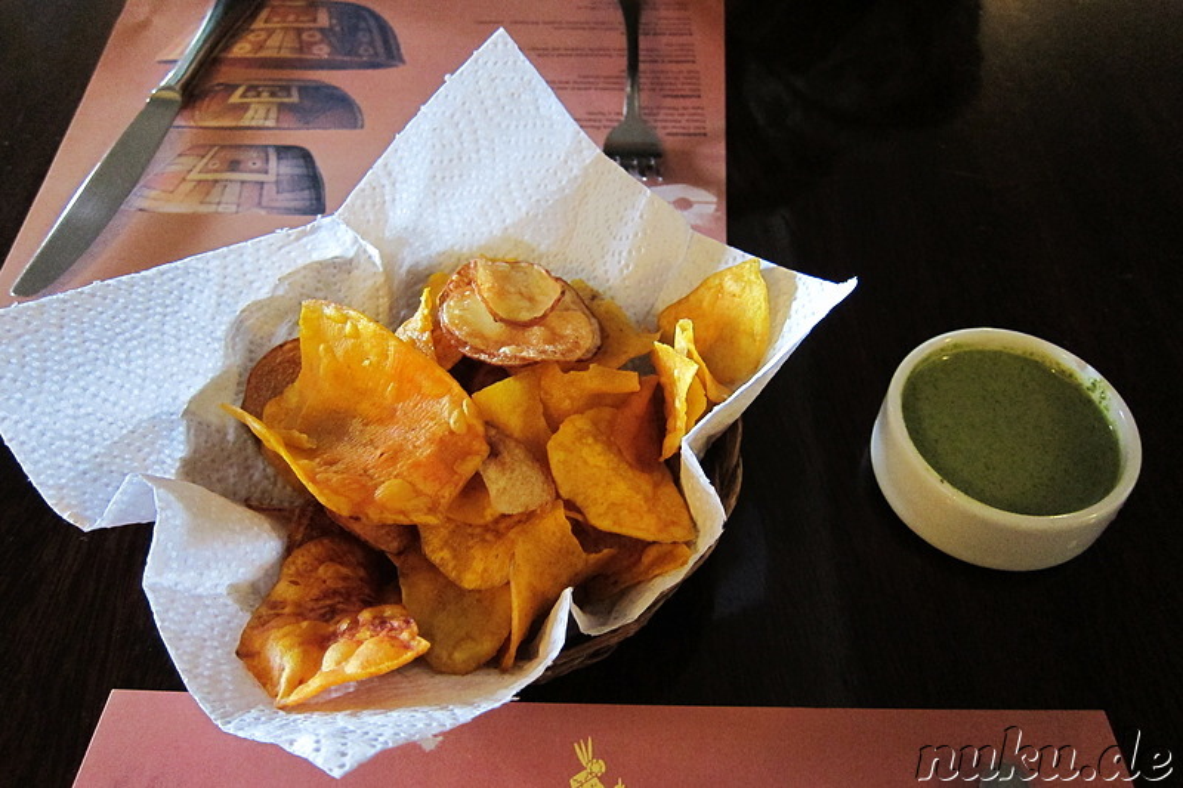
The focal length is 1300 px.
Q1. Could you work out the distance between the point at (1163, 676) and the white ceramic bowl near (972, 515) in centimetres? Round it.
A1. 9 cm

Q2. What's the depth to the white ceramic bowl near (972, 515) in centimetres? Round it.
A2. 47 cm

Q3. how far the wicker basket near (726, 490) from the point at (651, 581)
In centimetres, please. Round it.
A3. 5 cm

